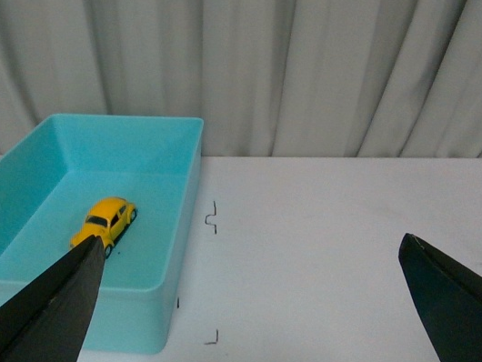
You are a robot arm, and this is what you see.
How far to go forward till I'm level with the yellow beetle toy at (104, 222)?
Approx. 24.8 centimetres.

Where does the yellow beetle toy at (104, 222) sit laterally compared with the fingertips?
13.3 centimetres to the left or so.

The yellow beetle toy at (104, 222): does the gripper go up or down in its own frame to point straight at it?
It's down in the gripper's frame.

